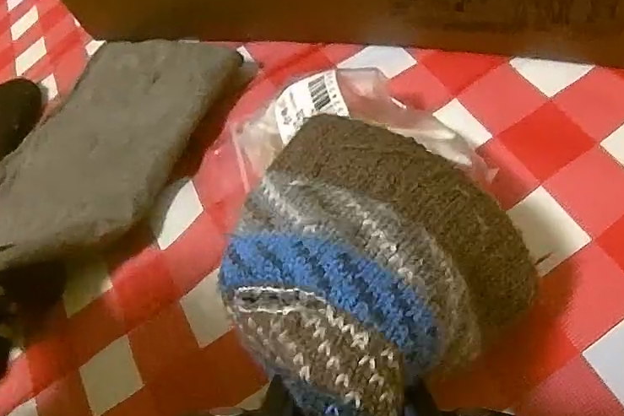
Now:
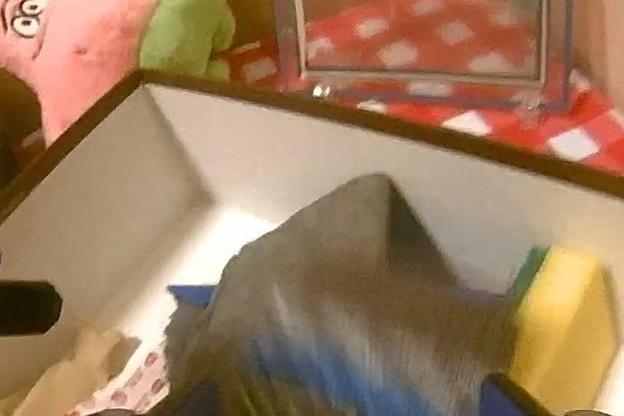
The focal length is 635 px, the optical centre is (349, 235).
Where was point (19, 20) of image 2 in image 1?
out of view
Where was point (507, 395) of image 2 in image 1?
on the gripper
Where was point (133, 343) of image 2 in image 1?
out of view
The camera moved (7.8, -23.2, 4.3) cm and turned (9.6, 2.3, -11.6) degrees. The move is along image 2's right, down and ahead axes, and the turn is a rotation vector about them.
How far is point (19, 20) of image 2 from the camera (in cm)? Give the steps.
Match in image 1: out of view, so can't triangulate
Depth ≈ 41.3 cm
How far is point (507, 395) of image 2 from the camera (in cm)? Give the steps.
Match in image 1: it moves with the camera, so can't triangulate
Depth ≈ 12.1 cm
